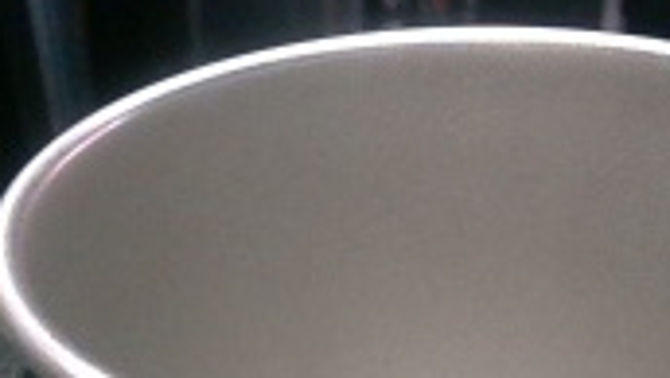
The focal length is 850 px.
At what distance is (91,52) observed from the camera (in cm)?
155.8

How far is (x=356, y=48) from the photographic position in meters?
0.12

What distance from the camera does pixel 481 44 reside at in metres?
0.12

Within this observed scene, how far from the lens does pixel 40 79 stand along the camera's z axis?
1.47m

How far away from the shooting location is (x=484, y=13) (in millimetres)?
1962

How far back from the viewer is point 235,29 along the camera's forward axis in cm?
149.6
